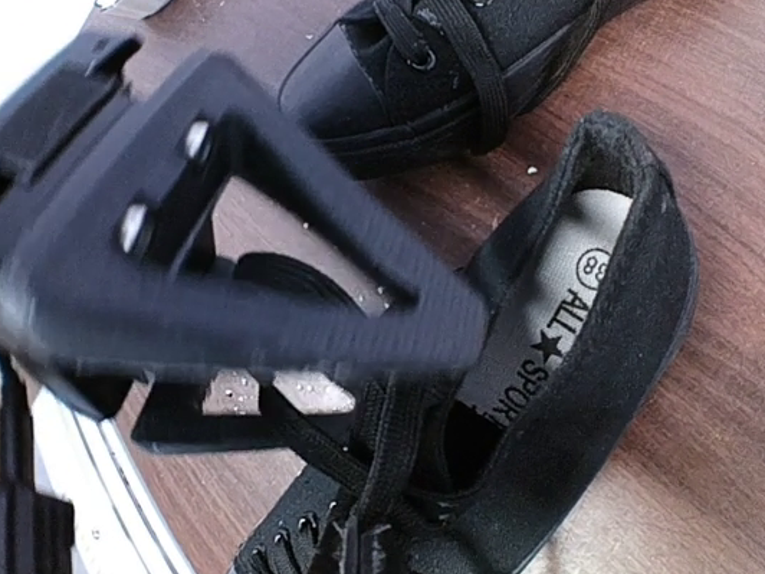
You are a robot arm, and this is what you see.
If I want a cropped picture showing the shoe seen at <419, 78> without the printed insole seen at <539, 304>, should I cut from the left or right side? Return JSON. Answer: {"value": "right"}
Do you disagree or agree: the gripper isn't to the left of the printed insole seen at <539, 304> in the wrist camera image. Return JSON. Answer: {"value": "disagree"}
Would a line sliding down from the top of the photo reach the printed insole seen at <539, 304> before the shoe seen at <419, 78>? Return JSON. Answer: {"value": "no"}
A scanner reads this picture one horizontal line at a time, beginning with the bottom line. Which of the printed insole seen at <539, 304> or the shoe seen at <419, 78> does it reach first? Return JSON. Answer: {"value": "the printed insole"}
